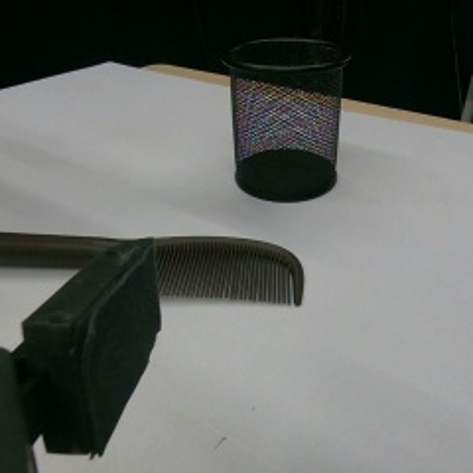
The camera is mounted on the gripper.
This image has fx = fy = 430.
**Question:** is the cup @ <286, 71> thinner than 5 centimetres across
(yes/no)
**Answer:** No.

